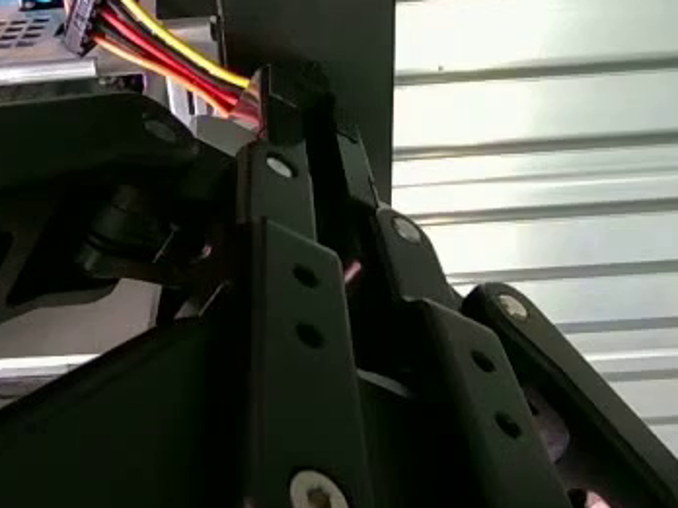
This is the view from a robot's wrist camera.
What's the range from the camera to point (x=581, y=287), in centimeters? 44
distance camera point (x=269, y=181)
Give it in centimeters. 11
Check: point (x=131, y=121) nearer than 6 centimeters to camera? no
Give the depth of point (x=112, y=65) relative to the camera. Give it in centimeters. 18
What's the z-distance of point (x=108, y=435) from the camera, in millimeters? 71
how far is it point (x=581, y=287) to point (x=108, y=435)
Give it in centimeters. 40
